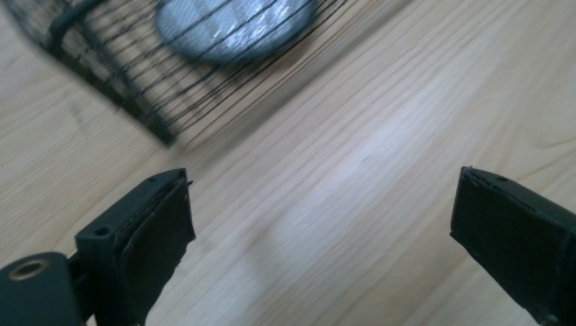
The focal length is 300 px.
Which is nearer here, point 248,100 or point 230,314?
point 230,314

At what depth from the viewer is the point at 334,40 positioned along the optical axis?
0.588 feet

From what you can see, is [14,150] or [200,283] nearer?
[200,283]

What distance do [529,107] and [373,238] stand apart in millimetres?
107

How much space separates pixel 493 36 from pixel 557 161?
78 mm

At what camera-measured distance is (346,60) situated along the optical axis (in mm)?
174

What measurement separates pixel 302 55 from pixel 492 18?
112 mm

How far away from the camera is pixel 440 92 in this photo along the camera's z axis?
0.530ft

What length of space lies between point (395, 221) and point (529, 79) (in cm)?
10.7

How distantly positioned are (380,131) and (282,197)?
0.205ft

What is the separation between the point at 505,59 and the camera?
162mm

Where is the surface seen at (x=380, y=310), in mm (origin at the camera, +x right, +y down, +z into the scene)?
(41, 66, 131)

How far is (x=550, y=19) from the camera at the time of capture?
0.548 ft

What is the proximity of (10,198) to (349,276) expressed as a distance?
198 mm

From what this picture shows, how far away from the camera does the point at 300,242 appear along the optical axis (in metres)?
0.145

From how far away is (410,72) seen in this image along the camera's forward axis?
0.165 meters

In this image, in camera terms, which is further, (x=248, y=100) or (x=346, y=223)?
(x=248, y=100)

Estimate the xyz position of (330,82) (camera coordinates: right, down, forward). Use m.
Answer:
(0.024, -0.047, 0.171)

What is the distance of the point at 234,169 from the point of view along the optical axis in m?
0.162

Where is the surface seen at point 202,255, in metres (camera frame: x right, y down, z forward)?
(-0.043, 0.047, 0.149)

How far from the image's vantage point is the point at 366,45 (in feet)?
0.572
